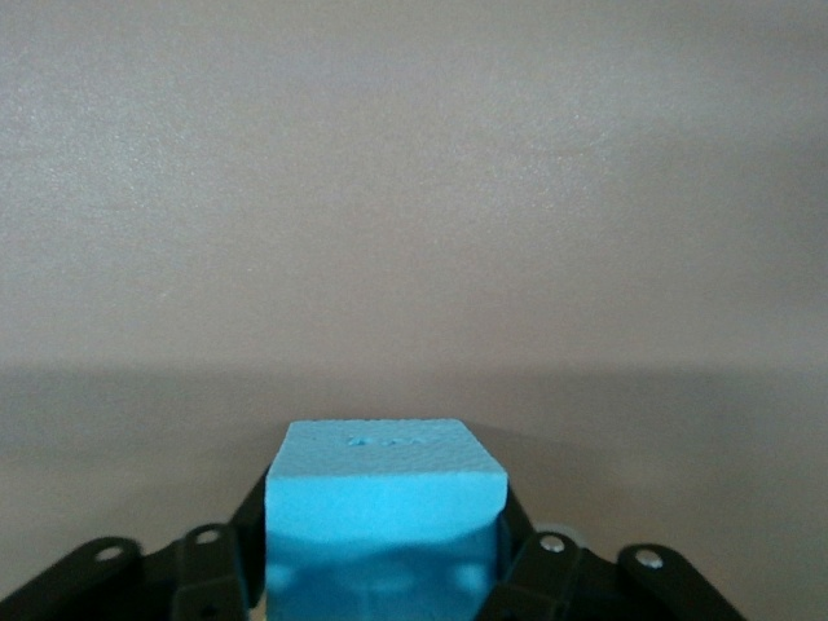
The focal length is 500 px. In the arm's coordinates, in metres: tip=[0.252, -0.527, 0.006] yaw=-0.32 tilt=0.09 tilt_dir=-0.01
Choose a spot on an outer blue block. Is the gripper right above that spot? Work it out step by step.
Outer blue block: pixel (383, 507)
Spot straight below the gripper: (386, 505)
Error right in the image ≈ -0.001 m
Error up in the image ≈ 0.020 m
Image right, in the arm's axes = (cos(yaw), sin(yaw)) = (cos(-0.32), sin(-0.32)) = (0.949, -0.315)
Image up, in the arm's axes = (-sin(yaw), cos(yaw)) = (0.315, 0.949)
Move = error right * image right + error up * image up = -0.001 * (0.949, -0.315) + 0.020 * (0.315, 0.949) = (0.005, 0.019) m
Goal = tip + move = (0.252, -0.527) + (0.005, 0.019) = (0.257, -0.508) m
Length of the move = sqrt(0.005^2 + 0.019^2) = 0.01965 m
Lined up (within 0.02 m)? 0.01965 < 0.02, so yes
